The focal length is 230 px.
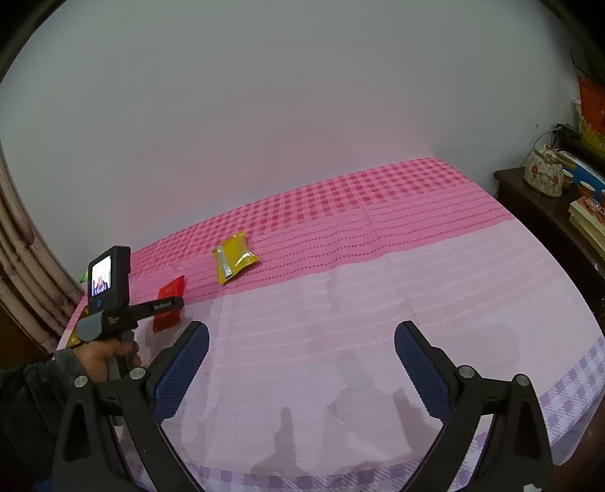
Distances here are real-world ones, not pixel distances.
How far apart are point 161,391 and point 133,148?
62.5 cm

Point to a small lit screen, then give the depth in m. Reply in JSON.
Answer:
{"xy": [101, 281], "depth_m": 0.209}

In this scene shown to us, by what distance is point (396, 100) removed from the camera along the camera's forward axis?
1.317ft

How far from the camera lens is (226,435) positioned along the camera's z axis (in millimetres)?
174

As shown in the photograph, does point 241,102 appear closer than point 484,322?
No

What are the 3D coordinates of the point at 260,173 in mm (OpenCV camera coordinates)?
(-95, -194, 514)

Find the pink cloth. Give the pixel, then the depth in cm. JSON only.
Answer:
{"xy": [378, 302], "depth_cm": 24.5}

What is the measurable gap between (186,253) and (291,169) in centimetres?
30.5

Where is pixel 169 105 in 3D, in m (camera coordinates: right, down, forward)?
(-0.301, -0.346, 0.384)

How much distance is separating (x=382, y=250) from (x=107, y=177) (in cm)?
72.1

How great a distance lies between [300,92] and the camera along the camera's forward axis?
0.40 m

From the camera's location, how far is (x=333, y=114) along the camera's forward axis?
0.43 m

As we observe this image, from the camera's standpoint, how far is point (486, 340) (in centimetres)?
16.3

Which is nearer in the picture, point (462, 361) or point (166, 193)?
point (462, 361)

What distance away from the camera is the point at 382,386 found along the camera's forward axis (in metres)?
0.17

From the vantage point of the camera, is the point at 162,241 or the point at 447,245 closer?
the point at 447,245

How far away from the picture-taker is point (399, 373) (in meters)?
0.18

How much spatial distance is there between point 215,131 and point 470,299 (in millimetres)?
553

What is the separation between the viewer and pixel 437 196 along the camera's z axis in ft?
1.16
